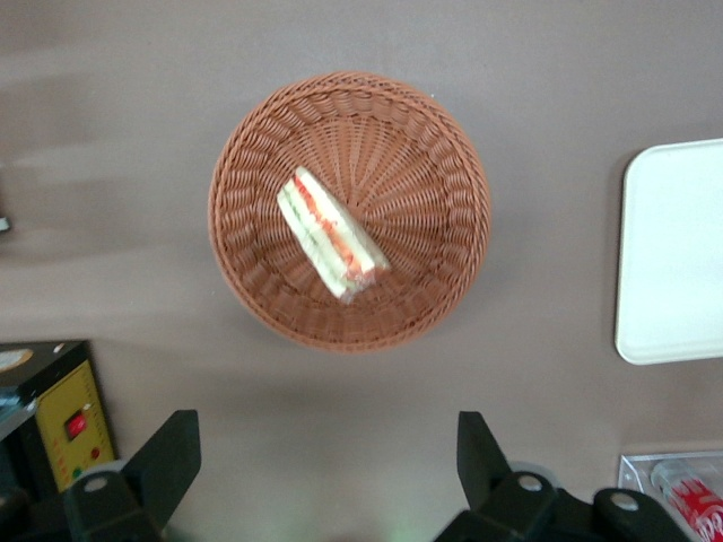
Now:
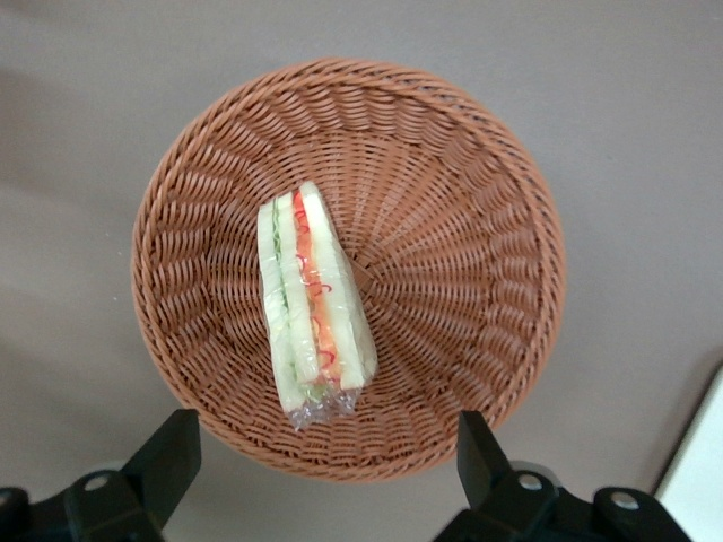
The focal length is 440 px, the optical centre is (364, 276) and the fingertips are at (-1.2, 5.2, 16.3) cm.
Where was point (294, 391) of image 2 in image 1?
[338, 285]
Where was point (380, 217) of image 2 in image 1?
[351, 170]
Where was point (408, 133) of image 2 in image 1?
[347, 110]
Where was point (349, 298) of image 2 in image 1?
[350, 223]
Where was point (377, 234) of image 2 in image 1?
[355, 181]
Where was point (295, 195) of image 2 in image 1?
[294, 179]
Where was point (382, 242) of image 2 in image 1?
[359, 185]
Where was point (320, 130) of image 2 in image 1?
[292, 132]
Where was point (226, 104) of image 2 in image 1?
[232, 142]
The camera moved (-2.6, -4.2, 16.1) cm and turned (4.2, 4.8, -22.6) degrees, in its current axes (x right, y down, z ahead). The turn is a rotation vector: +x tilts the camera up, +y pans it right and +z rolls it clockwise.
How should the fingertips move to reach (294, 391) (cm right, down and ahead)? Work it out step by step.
In image 1: (338, 285)
Lens distortion: small
Without the rotation = (338, 285) rotated by (-4.2, -4.8, 22.6) degrees = (294, 299)
Shift in y = 299 − 391 = -92 px
Pixels from centre = 299 − 276 = 23 px
Depth = (focal length × move down − pixels from centre × move ahead) ÷ shift = (440 × (-4.2) − 23 × 16.1) ÷ (-92) = (-1848 − 370.3) ÷ (-92) = -2218.3 ÷ (-92) = 24.1 cm
Right of the camera = (x − centre x) × depth ÷ focal length = (294 − 364) × 24.1 ÷ 440 = -3.8 cm
Down from the camera = (y − centre y) × depth ÷ focal length = (391 − 276) × 24.1 ÷ 440 = 6.3 cm
Offset = (right, down, depth) − fingertips = (-3.8, 6.3, 24.1) − (-1.2, 5.2, 16.3) = (-2.6, 1.1, 7.8) cm
Would closing now pinch that exact spot? no
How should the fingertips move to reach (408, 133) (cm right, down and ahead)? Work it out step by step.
In image 1: (347, 110)
Lens distortion: small
Without the rotation = (347, 110) rotated by (-4.2, -4.8, 22.6) degrees = (369, 144)
Shift in x = 369 − 408 = -39 px
Pixels from centre = 369 − 364 = 5 px
Depth = (focal length × move right − pixels from centre × move ahead) ÷ shift = (440 × (-2.6) − 5 × 16.1) ÷ (-39) = (-1144 − 80.5) ÷ (-39) = -1224.5 ÷ (-39) = 31.4 cm
Right of the camera = (x − centre x) × depth ÷ focal length = (408 − 364) × 31.4 ÷ 440 = 3.1 cm
Down from the camera = (y − centre y) × depth ÷ focal length = (133 − 276) × 31.4 ÷ 440 = -10.2 cm
Offset = (right, down, depth) − fingertips = (3.1, -10.2, 31.4) − (-1.2, 5.2, 16.3) = (4.3, -15.4, 15.1) cm
Would closing now pinch that exact spot? no
